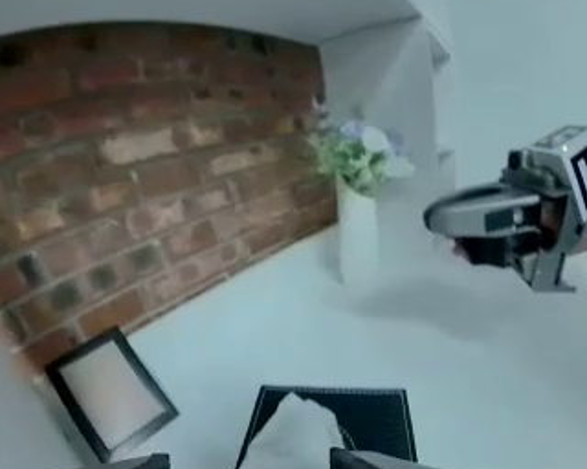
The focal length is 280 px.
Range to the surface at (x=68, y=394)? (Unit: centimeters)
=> Around 22.1 cm
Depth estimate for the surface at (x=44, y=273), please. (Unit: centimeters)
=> Around 28.3 cm
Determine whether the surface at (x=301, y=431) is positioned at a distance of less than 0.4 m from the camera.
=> Yes
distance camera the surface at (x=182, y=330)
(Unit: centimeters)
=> Around 38.3 cm
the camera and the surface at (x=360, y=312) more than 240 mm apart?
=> Yes
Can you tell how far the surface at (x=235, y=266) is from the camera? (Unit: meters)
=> Around 0.559 m
